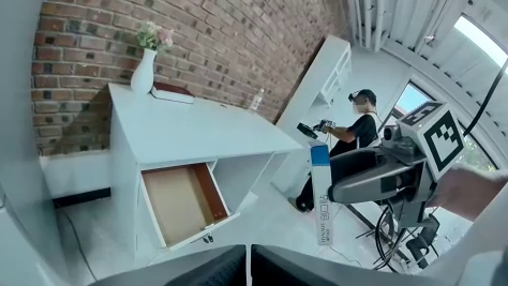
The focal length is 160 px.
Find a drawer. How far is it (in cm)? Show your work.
Pixel: (182, 198)
Endpoints: (149, 214), (216, 184)
Size in pixels = √((216 - 149)² + (214 - 184)²) = 73 px
Physical size ≈ 30.8 cm
Distance = focal length × physical size / size in pixels = 160 × 30.8 / 73 = 67.5 cm
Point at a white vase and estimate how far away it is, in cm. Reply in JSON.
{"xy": [143, 76], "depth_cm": 64.4}
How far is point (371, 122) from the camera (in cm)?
133.9
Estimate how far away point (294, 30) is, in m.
1.30
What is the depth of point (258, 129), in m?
1.22
